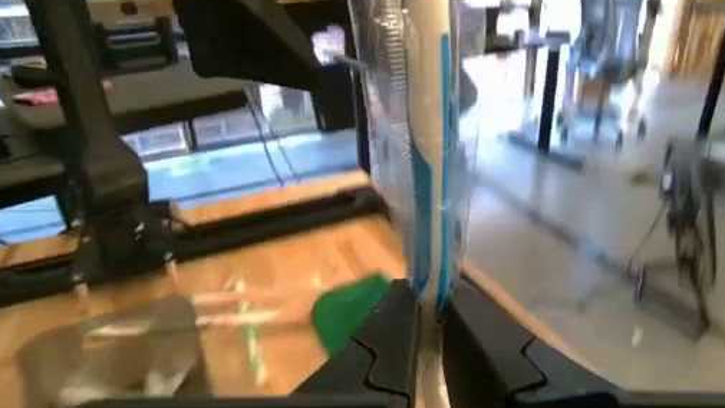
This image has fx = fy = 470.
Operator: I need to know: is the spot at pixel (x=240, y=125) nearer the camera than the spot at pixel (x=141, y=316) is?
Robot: No.
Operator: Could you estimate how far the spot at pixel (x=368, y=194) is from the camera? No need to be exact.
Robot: ~0.8 m.
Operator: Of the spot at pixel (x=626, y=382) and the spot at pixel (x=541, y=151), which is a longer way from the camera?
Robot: The spot at pixel (x=541, y=151).
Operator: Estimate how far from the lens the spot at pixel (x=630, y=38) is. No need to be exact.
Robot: ~3.5 m.
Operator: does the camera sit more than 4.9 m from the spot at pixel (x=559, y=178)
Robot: No.
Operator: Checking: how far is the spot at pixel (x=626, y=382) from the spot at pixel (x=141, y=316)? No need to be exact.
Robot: ~1.6 m.
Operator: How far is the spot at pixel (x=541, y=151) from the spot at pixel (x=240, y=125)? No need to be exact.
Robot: ~2.4 m.
